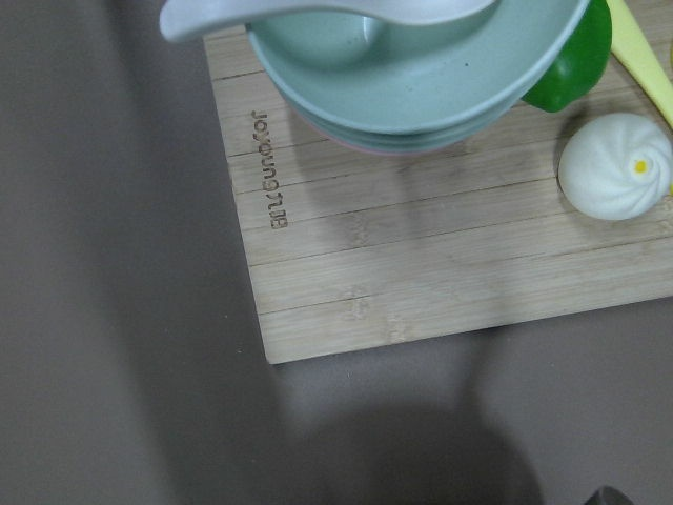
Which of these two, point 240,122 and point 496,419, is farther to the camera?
point 496,419

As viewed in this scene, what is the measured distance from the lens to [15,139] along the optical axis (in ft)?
1.005

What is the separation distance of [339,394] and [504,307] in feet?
0.399

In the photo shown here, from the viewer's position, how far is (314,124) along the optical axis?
0.686 ft

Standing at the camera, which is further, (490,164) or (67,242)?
(67,242)

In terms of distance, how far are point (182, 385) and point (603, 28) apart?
0.321 m

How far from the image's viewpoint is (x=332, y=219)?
0.973 feet

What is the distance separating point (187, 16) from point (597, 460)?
0.363 metres

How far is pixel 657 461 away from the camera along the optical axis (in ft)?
1.091

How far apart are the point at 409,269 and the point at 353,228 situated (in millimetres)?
43

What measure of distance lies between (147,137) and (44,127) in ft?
0.214

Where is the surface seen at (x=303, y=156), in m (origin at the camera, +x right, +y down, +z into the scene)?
(-0.021, -0.057, 0.292)

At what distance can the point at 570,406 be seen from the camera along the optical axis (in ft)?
1.075

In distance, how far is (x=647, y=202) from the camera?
26.6 cm

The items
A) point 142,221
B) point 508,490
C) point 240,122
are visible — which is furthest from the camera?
point 508,490

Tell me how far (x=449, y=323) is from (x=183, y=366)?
177 mm

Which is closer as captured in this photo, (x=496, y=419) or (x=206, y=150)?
(x=206, y=150)

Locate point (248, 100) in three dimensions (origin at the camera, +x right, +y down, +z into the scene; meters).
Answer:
(-0.053, -0.089, 0.288)

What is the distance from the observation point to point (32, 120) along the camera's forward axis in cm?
30.5

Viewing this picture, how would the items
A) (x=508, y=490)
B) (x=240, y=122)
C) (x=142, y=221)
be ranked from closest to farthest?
(x=240, y=122), (x=142, y=221), (x=508, y=490)

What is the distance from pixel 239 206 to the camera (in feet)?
0.969

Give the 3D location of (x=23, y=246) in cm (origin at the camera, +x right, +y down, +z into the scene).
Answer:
(-20.4, -0.3, 31.5)

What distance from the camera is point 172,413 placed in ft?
1.078
